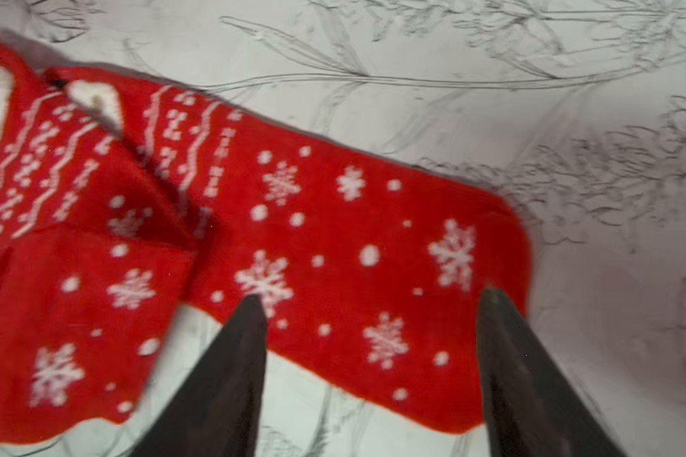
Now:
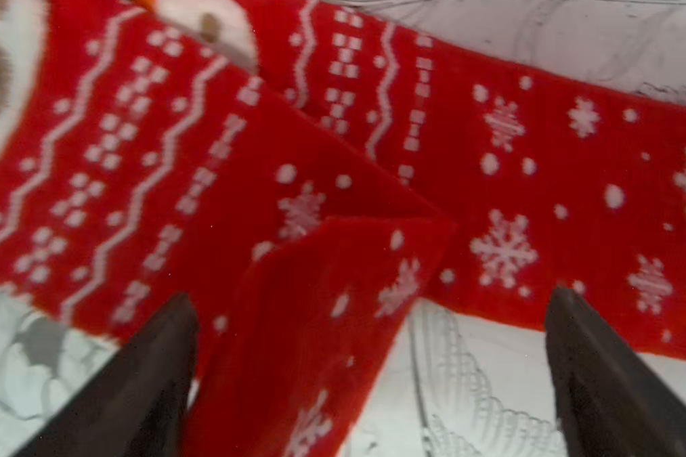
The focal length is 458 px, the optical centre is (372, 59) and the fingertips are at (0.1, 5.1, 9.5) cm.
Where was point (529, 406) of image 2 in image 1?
[285, 425]
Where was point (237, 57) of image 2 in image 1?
[109, 124]
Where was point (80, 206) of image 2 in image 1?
[10, 207]
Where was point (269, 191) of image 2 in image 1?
[104, 212]
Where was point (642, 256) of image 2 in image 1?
[385, 314]
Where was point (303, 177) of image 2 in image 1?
[127, 206]
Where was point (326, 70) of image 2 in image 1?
[162, 134]
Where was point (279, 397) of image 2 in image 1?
[20, 330]
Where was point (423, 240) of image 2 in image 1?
[151, 257]
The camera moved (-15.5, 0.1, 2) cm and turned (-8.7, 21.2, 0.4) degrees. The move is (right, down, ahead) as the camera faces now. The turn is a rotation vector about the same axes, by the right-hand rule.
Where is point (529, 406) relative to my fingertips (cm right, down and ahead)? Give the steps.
In image 1: (285, 425)
Lens distortion: small
Corrected for the turn = (285, 425) rotated by (8.7, -21.2, -0.4) degrees = (111, 365)
Disparity in x = 111 - 529 = -418 px
Pixels from centre = 111 - 372 = -261 px
Depth = (focal length * move right - pixels from centre * move ahead) / disparity = (458 * (-15.5) - (-261) * 2) / (-418) = (-7099 - (-522)) / (-418) = -6577 / (-418) = 15.7 cm
Right of the camera: about 5.4 cm
Down from the camera: about 11.1 cm
From the fingertips = (right, down, depth) - fingertips = (5.4, 11.1, 15.7) - (0.1, 5.1, 9.5) = (5.3, 6.0, 6.2) cm
Between the fingers? no
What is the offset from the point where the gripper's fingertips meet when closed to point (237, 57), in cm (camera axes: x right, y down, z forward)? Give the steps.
In image 1: (109, 124)
Lens distortion: small
Corrected for the turn = (109, 124) rotated by (8.7, -21.2, -0.4) degrees = (-188, 67)
Disparity in x = -188 - 237 = -425 px
Pixels from centre = -188 - 372 = -560 px
Depth = (focal length * move right - pixels from centre * move ahead) / disparity = (458 * (-15.5) - (-560) * 2) / (-425) = (-7099 - (-1120)) / (-425) = -5979 / (-425) = 14.1 cm
Right of the camera = (x - centre x) * depth / focal length = (237 - 372) * 14.1 / 458 = -4.2 cm
Down from the camera = (y - centre y) * depth / focal length = (57 - 59) * 14.1 / 458 = -0.1 cm
From the fingertips = (right, down, depth) - fingertips = (-4.2, -0.1, 14.1) - (0.1, 5.1, 9.5) = (-4.3, -5.2, 4.6) cm
Between the fingers? no
